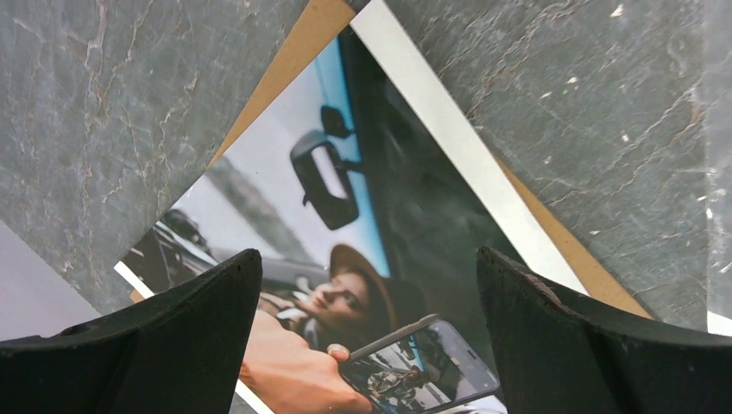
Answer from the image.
- gripper lateral delta to the white strip seen at (377,28): Right by 0.2in
- the white strip seen at (377,28) distance along gripper axis: 3.1in
